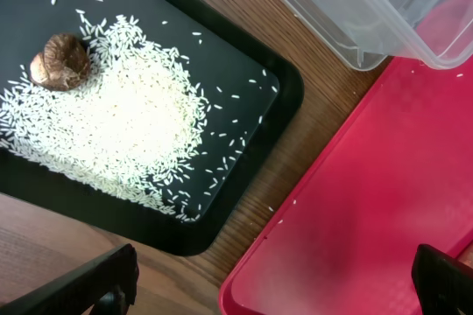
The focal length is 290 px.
- How much further along its pointing direction must the tool tip go to reach the level of the black tray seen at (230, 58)?
- ~0.180 meters
- Say whether the black tray is left of the gripper. Yes or no?
- Yes
